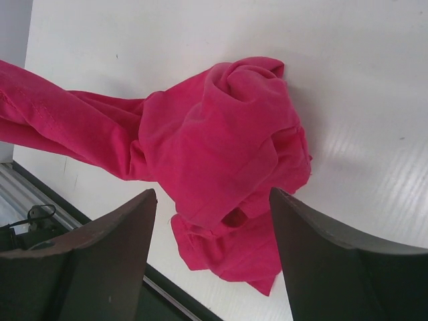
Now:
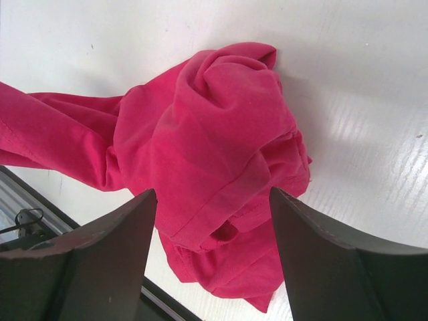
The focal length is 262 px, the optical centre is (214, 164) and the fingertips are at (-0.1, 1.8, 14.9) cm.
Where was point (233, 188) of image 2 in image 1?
[248, 172]
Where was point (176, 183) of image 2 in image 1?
[198, 169]
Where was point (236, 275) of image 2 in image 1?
[243, 258]
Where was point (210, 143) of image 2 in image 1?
[232, 133]
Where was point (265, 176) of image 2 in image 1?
[274, 160]
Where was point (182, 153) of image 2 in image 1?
[205, 143]
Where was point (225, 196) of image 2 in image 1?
[238, 181]
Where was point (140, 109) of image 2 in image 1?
[162, 110]
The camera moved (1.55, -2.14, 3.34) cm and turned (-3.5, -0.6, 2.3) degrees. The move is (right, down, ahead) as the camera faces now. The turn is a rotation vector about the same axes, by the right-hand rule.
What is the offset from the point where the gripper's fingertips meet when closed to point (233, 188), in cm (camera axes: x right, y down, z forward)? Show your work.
In image 1: (248, 172)
Lens distortion: small
With the camera's turn undone = (248, 172) rotated by (3.5, 0.6, -2.3) degrees = (251, 155)
Shift in y = 155 - 188 = -33 px
Pixels from centre = 155 - 164 = -9 px
Depth = (focal length * move down - pixels from centre * move ahead) / shift = (262 * (-2.14) - (-9) * 3.34) / (-33) = (-560.68 - (-30.06)) / (-33) = -530.62 / (-33) = 16.1 cm
Right of the camera = (x - centre x) * depth / focal length = (233 - 214) * 16.1 / 262 = 1.2 cm
Down from the camera = (y - centre y) * depth / focal length = (188 - 164) * 16.1 / 262 = 1.5 cm
Offset = (right, down, depth) - fingertips = (1.2, 1.5, 16.1) - (-0.1, 1.8, 14.9) = (1.3, -0.3, 1.2) cm
Between the fingers? maybe
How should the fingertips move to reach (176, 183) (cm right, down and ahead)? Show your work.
In image 1: (198, 169)
Lens distortion: small
With the camera's turn undone = (198, 169) rotated by (3.5, 0.6, -2.3) degrees = (201, 154)
Shift in y = 154 - 183 = -29 px
Pixels from centre = 154 - 164 = -10 px
Depth = (focal length * move down - pixels from centre * move ahead) / shift = (262 * (-2.14) - (-10) * 3.34) / (-29) = (-560.68 - (-33.4)) / (-29) = -527.28 / (-29) = 18.2 cm
Right of the camera = (x - centre x) * depth / focal length = (176 - 214) * 18.2 / 262 = -2.6 cm
Down from the camera = (y - centre y) * depth / focal length = (183 - 164) * 18.2 / 262 = 1.3 cm
Offset = (right, down, depth) - fingertips = (-2.6, 1.3, 18.2) - (-0.1, 1.8, 14.9) = (-2.5, -0.5, 3.3) cm
Between the fingers? no
